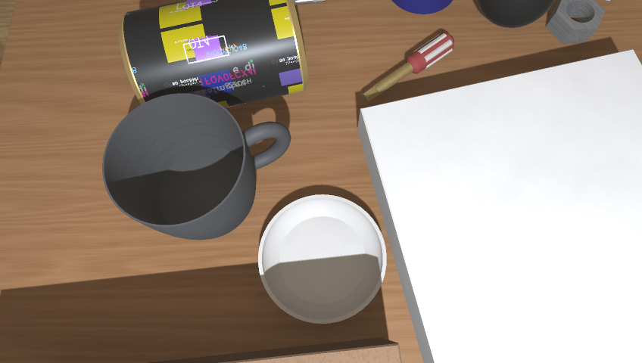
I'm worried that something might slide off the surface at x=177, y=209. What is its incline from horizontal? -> 0°
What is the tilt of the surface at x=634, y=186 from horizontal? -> 0°
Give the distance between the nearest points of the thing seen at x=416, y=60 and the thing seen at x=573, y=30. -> 3.1 inches
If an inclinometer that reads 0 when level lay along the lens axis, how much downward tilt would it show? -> 72°
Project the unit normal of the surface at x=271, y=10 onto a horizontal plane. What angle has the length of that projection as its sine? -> 9°
